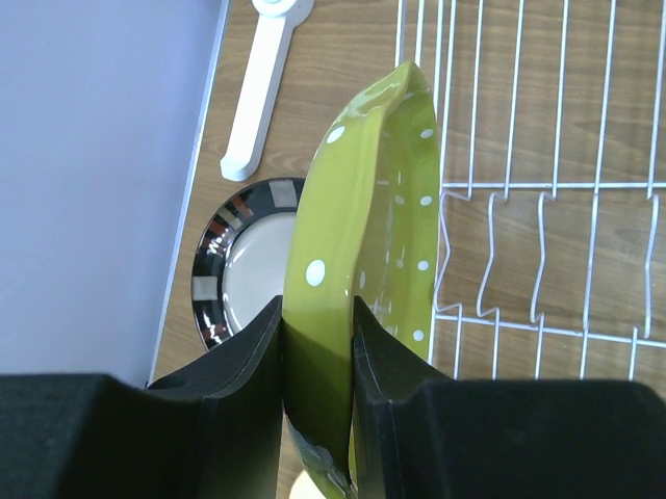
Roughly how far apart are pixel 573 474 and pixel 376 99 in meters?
0.13

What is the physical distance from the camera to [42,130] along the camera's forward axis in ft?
1.14

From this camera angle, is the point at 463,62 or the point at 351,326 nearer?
the point at 351,326

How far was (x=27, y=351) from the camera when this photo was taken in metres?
0.38

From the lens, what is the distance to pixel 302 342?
111mm

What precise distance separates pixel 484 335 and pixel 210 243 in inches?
11.06

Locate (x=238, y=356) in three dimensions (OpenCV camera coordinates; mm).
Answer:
(-21, 22, 90)

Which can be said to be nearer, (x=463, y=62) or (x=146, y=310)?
(x=463, y=62)

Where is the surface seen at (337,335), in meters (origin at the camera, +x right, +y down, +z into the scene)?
(0.001, 0.021, 0.107)

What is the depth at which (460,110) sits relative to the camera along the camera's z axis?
0.35 metres

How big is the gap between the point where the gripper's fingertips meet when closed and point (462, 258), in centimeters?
22.9

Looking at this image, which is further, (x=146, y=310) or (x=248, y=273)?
(x=146, y=310)

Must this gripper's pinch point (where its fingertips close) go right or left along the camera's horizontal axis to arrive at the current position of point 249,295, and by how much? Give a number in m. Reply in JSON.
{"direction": "left", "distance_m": 0.083}

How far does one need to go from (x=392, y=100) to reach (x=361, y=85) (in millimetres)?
267

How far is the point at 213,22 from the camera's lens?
18.87 inches

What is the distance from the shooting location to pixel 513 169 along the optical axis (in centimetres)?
33.1

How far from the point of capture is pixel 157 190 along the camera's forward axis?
0.47 m

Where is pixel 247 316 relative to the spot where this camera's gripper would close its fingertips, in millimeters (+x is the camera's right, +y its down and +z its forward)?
(-86, 46, 276)

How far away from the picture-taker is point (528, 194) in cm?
32.7

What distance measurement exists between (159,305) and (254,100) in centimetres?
28.2

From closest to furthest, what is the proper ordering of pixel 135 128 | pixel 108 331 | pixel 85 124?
pixel 85 124 → pixel 135 128 → pixel 108 331

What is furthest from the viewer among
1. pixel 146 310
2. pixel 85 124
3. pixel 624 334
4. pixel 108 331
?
pixel 146 310

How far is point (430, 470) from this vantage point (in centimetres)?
3.5

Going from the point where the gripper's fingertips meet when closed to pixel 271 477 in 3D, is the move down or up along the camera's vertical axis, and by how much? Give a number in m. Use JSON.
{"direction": "down", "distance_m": 0.039}

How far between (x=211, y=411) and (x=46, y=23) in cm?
40.9

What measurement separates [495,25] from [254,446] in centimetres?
36.9

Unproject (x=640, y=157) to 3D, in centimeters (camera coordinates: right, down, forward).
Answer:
(22.4, -7.1, 29.7)
